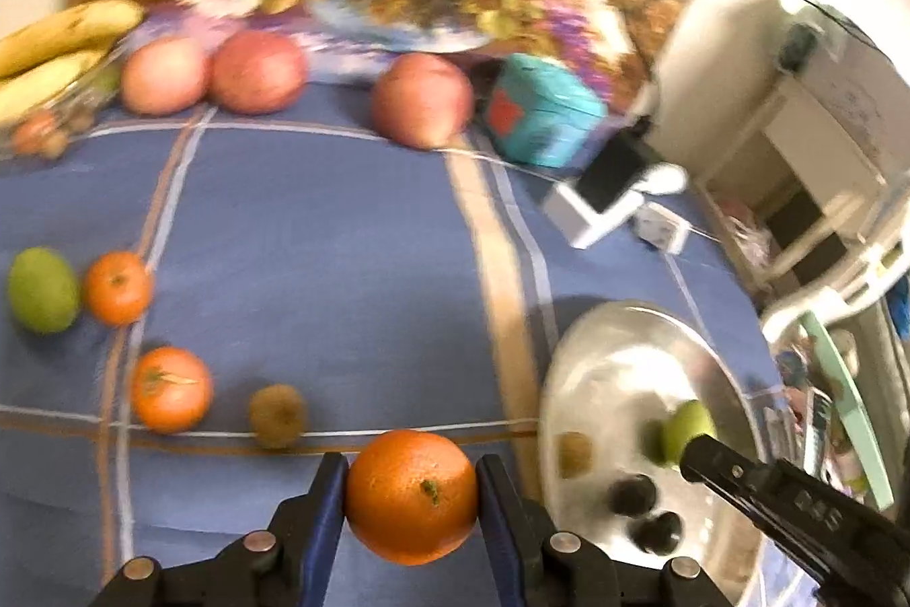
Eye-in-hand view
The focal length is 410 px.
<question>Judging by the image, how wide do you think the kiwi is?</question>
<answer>25 mm</answer>
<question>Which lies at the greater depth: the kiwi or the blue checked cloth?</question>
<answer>the blue checked cloth</answer>
